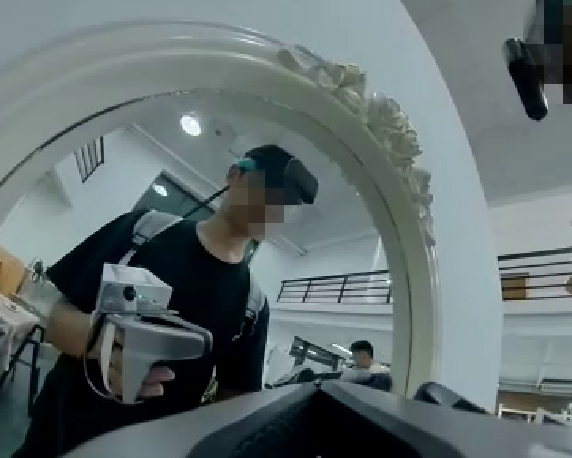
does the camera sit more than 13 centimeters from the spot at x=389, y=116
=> Yes
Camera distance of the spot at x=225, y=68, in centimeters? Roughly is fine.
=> The spot at x=225, y=68 sits about 17 centimeters away.
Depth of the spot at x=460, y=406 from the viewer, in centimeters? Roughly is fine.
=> 17 centimeters or so.
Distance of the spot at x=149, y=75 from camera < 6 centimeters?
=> No
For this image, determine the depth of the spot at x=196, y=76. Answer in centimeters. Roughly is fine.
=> Looks like 16 centimeters.
